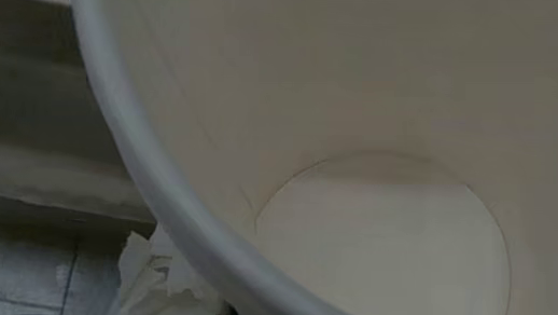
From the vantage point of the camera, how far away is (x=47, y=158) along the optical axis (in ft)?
2.604

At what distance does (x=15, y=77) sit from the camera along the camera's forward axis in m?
0.715

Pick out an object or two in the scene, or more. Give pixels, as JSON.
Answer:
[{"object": "cup", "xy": [413, 56]}]

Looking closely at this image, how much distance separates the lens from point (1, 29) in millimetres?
355

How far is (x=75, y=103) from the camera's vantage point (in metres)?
0.726

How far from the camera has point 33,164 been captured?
2.608 ft

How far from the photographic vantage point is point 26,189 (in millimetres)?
797

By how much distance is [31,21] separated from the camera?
0.336 m

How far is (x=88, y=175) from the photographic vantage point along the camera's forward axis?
0.793 metres
